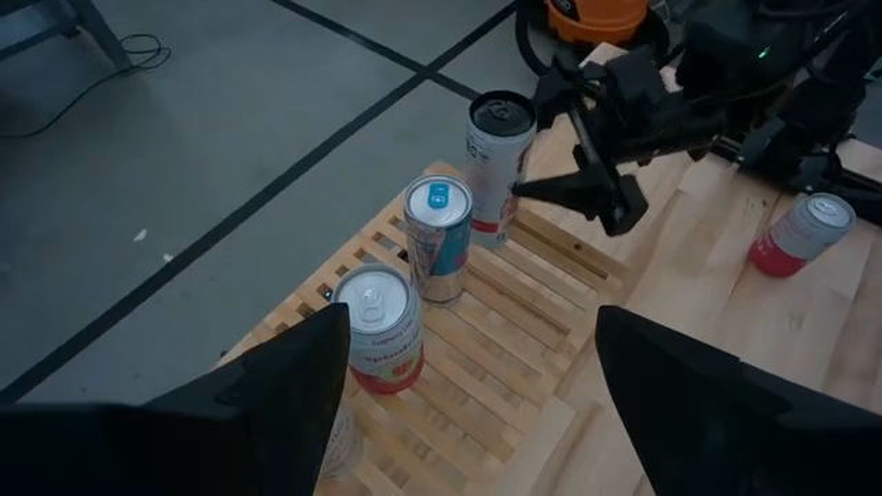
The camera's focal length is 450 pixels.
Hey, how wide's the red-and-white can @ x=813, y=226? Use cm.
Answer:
around 7 cm
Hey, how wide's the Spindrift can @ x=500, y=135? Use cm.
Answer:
around 5 cm
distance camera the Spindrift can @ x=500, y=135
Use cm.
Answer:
around 34 cm
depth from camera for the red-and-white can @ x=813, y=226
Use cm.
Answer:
around 56 cm
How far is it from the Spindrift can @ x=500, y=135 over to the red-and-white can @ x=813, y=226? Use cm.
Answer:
around 48 cm
